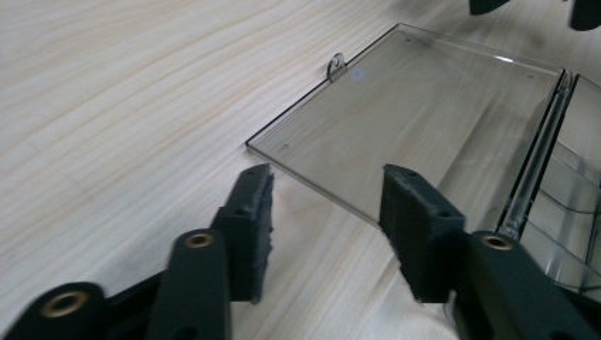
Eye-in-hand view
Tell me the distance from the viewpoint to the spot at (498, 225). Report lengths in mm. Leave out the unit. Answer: 131
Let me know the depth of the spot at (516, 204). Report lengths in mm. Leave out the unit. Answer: 135
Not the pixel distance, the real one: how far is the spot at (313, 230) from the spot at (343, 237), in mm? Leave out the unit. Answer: 16
